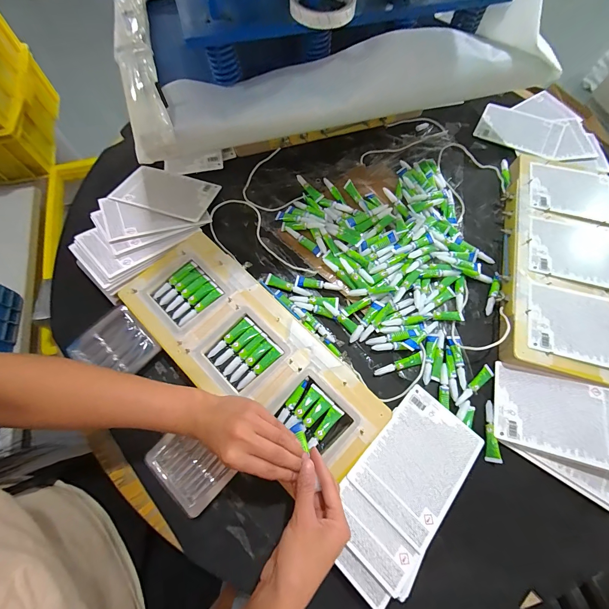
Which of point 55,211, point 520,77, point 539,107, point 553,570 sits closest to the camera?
point 553,570

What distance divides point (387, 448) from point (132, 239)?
1.665ft

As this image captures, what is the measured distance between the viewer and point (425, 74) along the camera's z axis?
452mm

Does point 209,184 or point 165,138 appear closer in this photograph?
point 165,138

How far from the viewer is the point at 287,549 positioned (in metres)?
0.28

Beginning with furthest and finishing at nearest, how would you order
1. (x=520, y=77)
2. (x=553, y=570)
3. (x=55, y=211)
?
(x=55, y=211) > (x=520, y=77) > (x=553, y=570)

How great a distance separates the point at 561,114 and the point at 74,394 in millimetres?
1017

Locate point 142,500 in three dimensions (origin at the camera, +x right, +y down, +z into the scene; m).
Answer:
(-0.223, 0.270, 0.406)

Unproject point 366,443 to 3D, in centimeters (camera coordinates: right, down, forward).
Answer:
(8.2, 18.5, 39.3)

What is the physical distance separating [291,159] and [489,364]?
529mm

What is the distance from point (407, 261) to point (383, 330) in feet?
0.42

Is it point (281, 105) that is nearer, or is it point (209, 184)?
point (281, 105)

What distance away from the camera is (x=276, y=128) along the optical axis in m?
0.47

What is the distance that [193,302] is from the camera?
1.522 feet

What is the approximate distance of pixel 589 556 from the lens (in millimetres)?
375

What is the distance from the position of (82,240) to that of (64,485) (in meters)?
0.37

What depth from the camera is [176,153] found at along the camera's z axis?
1.488ft

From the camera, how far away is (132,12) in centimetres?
55.6

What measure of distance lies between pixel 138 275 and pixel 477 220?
616 mm

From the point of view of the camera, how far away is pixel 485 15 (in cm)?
46.2

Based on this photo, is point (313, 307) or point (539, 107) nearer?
point (313, 307)

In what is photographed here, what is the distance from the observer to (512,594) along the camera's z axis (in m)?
0.37

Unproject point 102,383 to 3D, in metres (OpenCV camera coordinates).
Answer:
(-0.217, 0.085, 0.316)
